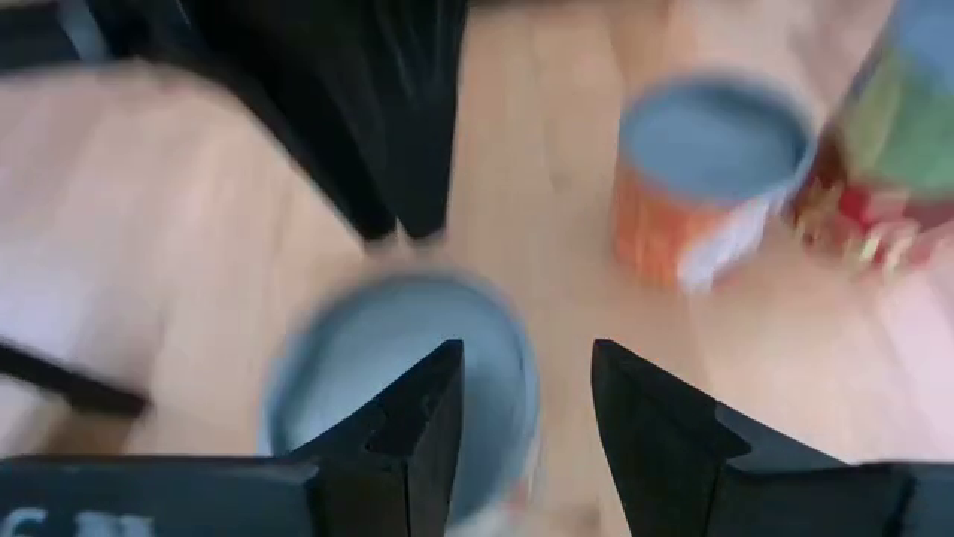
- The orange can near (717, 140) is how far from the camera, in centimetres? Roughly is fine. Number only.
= 17
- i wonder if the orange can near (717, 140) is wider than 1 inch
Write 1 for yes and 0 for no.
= 1
